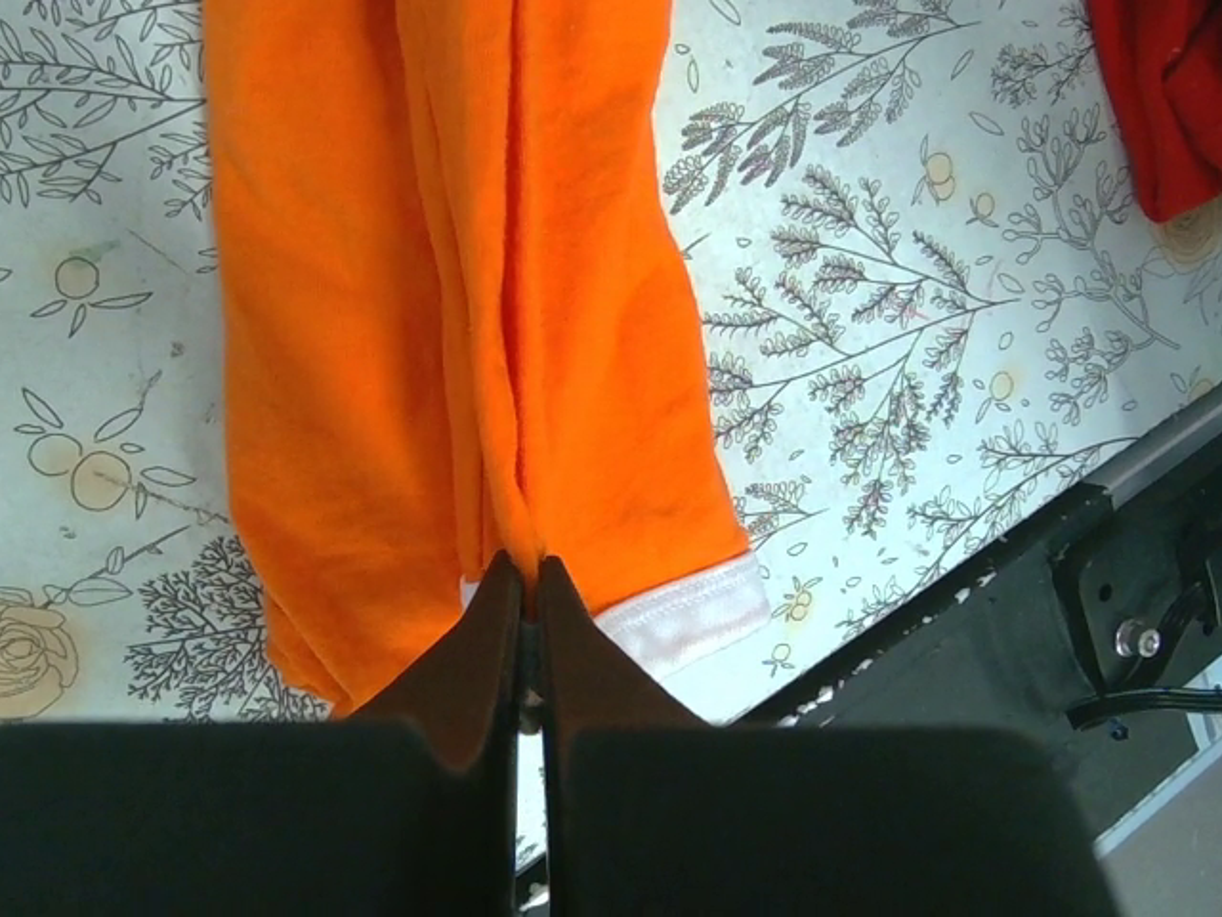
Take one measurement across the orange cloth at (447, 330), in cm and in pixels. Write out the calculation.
True span ~ 11.0 cm
Edge pixels: (228, 363), (692, 295)
Span in the image = sqrt((692 - 228)**2 + (363 - 295)**2) = 469 px
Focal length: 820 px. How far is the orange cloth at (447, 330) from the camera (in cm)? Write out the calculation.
Depth = focal length * true span / span in the image = 820 * 11.0 / 469 = 19.2 cm
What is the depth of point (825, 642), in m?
0.243
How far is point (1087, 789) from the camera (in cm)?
28.5
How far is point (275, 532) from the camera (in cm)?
18.0
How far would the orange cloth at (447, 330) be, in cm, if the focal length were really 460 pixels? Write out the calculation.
Depth = focal length * true span / span in the image = 460 * 11.0 / 469 = 10.8 cm
